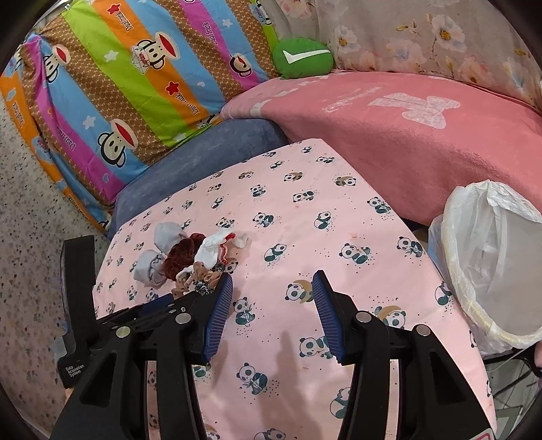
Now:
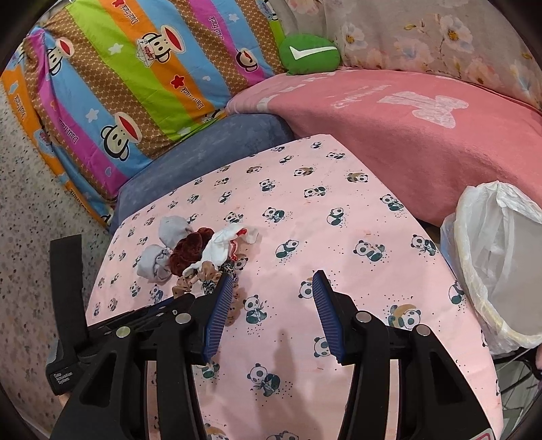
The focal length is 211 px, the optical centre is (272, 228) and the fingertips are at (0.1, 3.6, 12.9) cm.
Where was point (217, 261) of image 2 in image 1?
[208, 265]
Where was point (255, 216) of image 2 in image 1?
[246, 221]
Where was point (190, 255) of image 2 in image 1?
[183, 259]
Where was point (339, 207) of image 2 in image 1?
[327, 211]
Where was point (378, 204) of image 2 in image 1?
[365, 207]
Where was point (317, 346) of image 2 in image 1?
[302, 346]
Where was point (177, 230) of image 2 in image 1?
[172, 236]
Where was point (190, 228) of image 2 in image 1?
[184, 233]
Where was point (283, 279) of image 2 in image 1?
[270, 282]
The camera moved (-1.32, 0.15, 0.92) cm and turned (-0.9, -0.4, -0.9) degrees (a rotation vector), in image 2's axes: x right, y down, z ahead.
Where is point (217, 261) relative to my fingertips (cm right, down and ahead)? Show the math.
Same point in image 1: (208, 265)
Lens distortion: small
Without the rotation = (208, 265) rotated by (0.9, 0.4, 0.9) degrees = (209, 261)
Parallax in x = 209 − 217 = -8 px, too small to triangulate
Depth ≈ 23.5 cm
Right of the camera ≈ -6.3 cm
Down from the camera ≈ 3.9 cm
Offset = (right, down, depth) − fingertips = (-6.3, 3.9, 23.5) − (0.1, 3.6, 12.9) = (-6.4, 0.3, 10.6) cm
Between the fingers? no
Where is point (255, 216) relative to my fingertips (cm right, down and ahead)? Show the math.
Same point in image 1: (246, 221)
Lens distortion: small
Without the rotation = (246, 221) rotated by (0.9, 0.4, 0.9) degrees = (248, 217)
Parallax in x = 248 − 255 = -7 px, too small to triangulate
Depth ≈ 32.4 cm
Right of the camera ≈ -2.5 cm
Down from the camera ≈ -1.7 cm
Offset = (right, down, depth) − fingertips = (-2.5, -1.7, 32.4) − (0.1, 3.6, 12.9) = (-2.6, -5.3, 19.5) cm
Between the fingers? no
